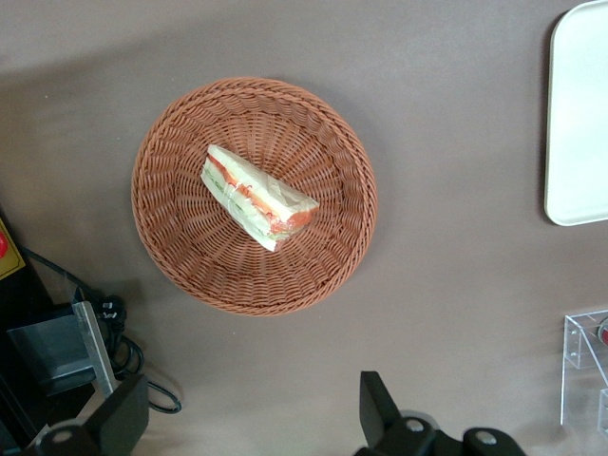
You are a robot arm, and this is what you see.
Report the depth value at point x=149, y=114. 45.3 cm
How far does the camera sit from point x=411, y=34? 42.5 cm
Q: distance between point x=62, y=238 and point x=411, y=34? 52.3 cm
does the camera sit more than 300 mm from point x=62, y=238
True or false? true
